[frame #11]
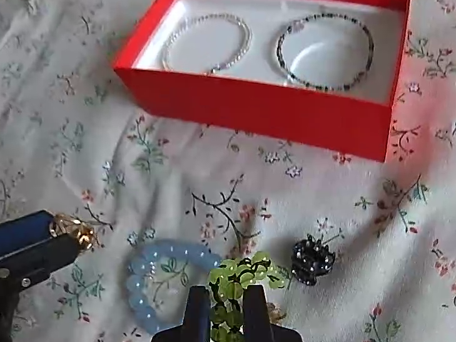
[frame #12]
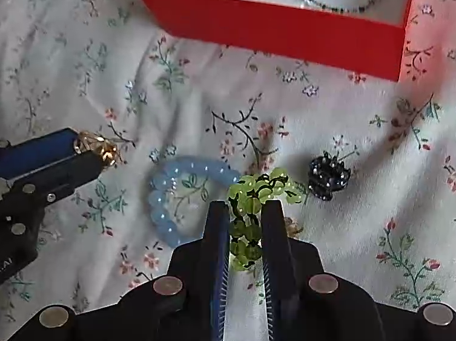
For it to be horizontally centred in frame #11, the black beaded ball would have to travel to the left.
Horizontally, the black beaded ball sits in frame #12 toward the right.
